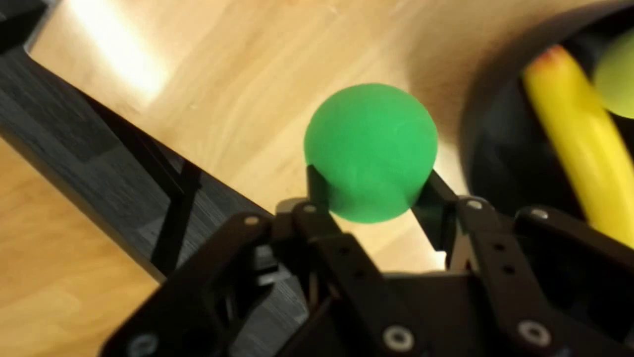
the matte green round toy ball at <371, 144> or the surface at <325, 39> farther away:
surface at <325, 39>
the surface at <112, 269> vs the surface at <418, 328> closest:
surface at <418, 328>
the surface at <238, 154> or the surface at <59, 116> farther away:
surface at <59, 116>
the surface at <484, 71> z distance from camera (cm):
27.2
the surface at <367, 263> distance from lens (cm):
8.9
